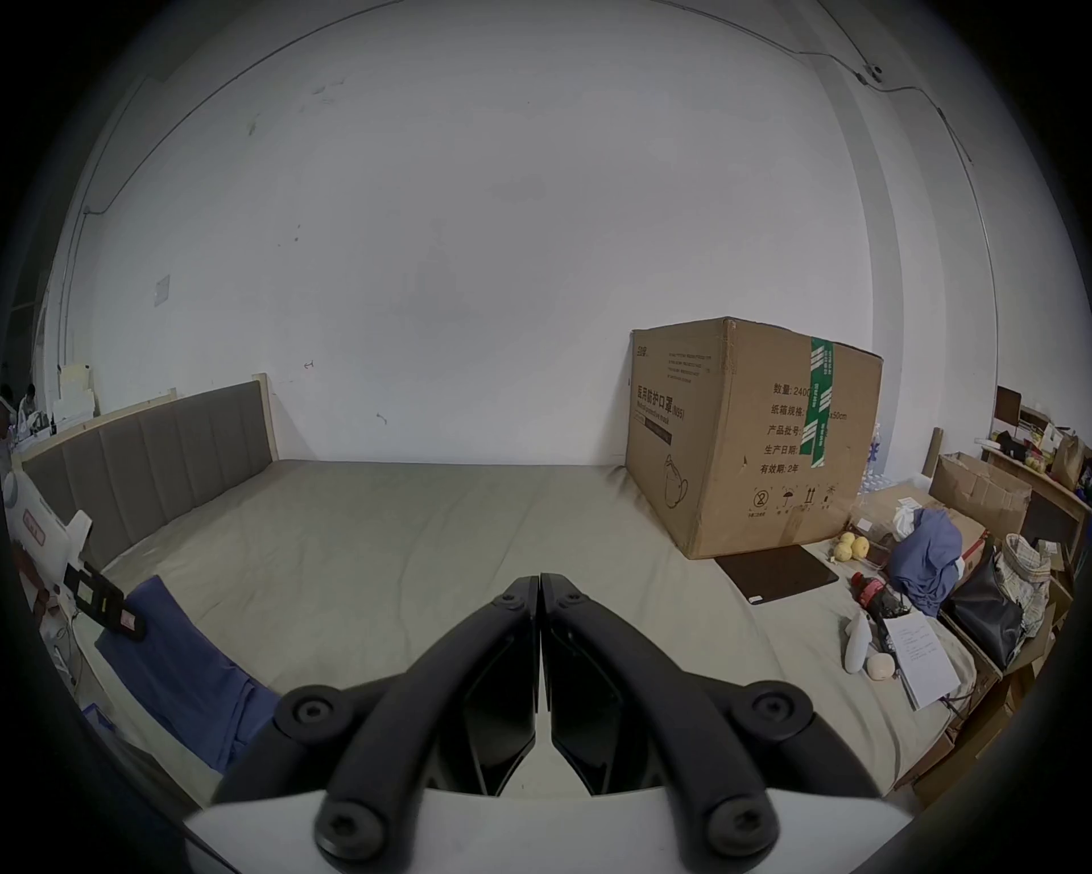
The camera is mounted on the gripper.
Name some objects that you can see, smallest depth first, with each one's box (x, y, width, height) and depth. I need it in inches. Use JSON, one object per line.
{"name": "dark brown flat board", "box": [715, 545, 124, 60], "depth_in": 20.8}
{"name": "large cardboard box", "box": [626, 318, 256, 240], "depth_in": 21.4}

